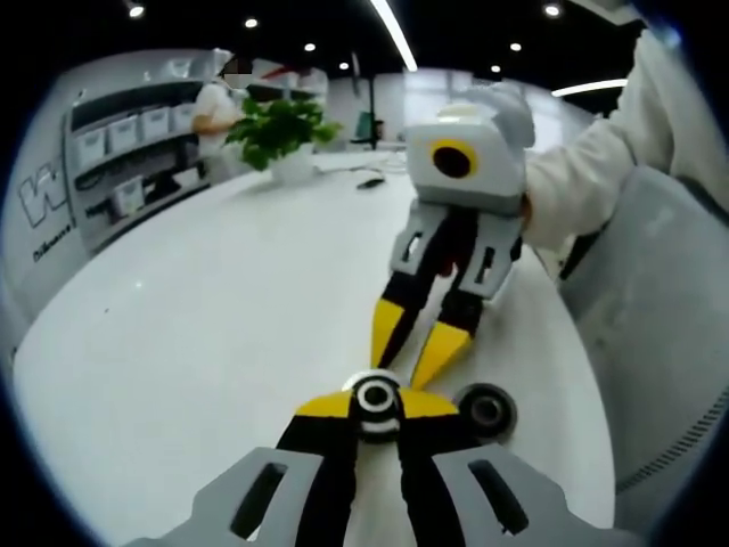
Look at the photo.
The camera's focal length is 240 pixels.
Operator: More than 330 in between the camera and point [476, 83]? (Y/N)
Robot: N
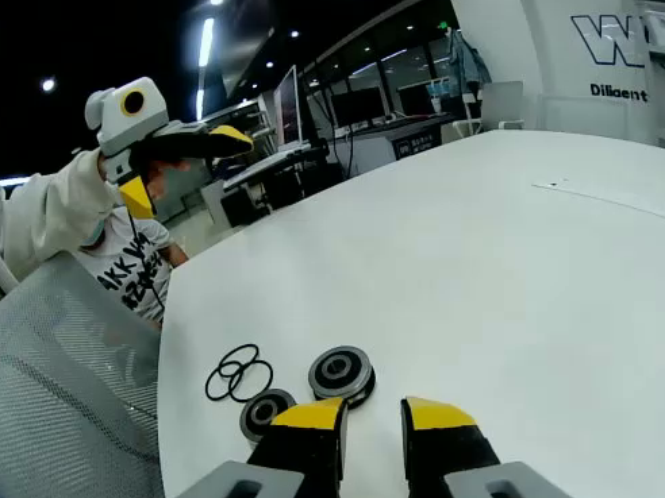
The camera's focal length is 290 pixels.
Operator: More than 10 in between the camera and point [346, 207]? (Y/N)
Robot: Y
